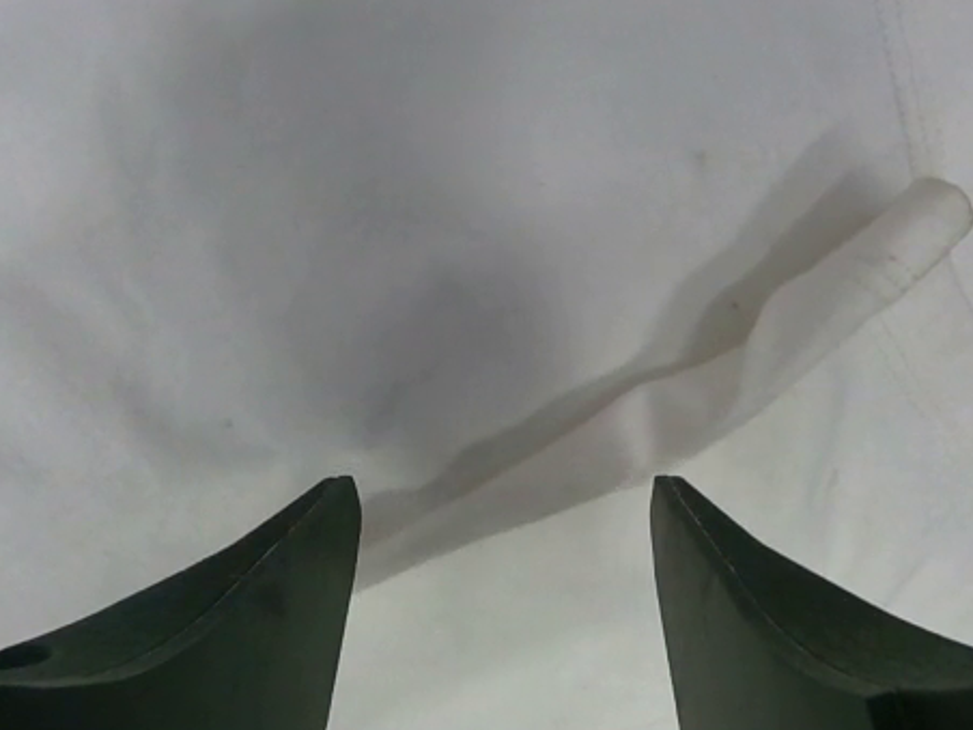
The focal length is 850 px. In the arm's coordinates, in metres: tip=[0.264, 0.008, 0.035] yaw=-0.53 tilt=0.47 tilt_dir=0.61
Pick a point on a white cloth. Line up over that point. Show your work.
White cloth: pixel (466, 188)
Where the gripper would land: (479, 434)
Gap right in the picture: about 0.000 m
Gap up in the picture: about 0.050 m
Picture right, in the arm's axes = (cos(yaw), sin(yaw)) = (cos(-0.53), sin(-0.53)) = (0.863, -0.506)
Picture up, in the arm's axes = (-sin(yaw), cos(yaw)) = (0.506, 0.863)
Move = gap right * picture right + gap up * picture up = 0.000 * (0.863, -0.506) + 0.050 * (0.506, 0.863) = (0.025, 0.043) m
Goal = tip + move = (0.264, 0.008) + (0.025, 0.043) = (0.289, 0.051) m
Length of the move = sqrt(0.025^2 + 0.043^2) = 0.050 m
Lined up before moving (within 0.02 m)? 0.050 >= 0.02, so no
